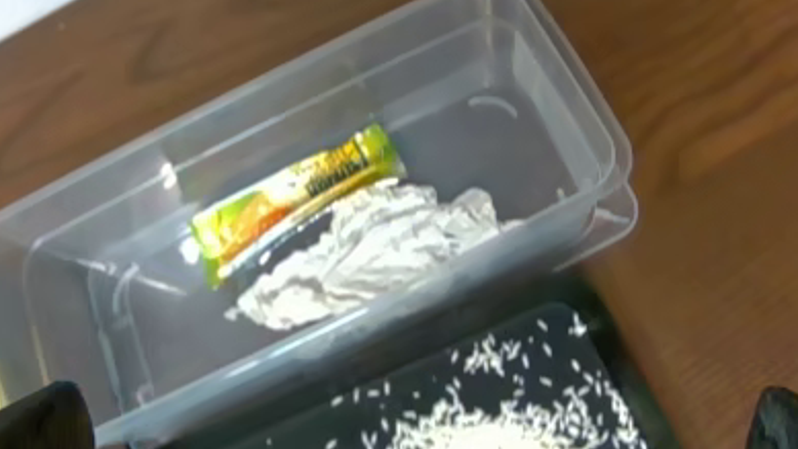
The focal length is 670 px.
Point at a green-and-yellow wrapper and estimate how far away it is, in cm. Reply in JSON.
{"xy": [241, 224], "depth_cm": 40.0}
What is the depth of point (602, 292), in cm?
37.3
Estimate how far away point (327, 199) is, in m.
0.394
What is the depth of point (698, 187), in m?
0.382
